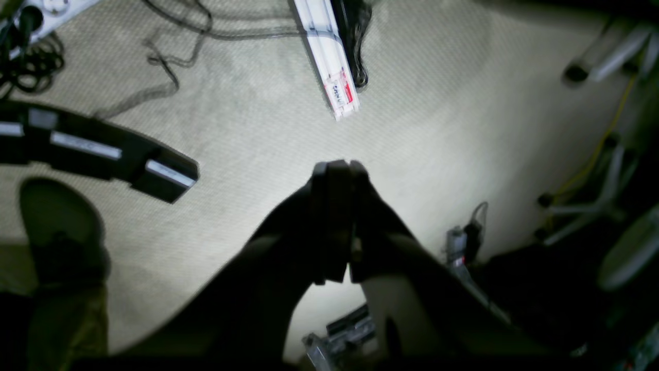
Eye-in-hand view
### how much further is pixel <343, 66> than pixel <181, 23> from the cam
I need it in cm.
9.8 cm

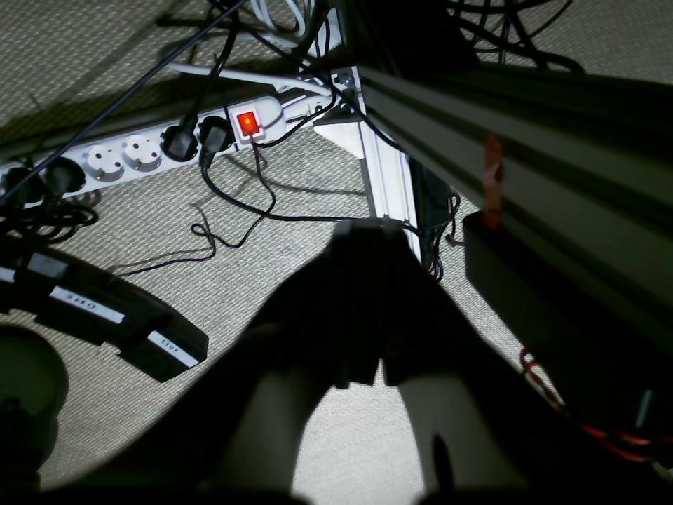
### how much further is pixel <197, 273> than pixel <223, 45> from the cam
I need it in cm.
19.0 cm

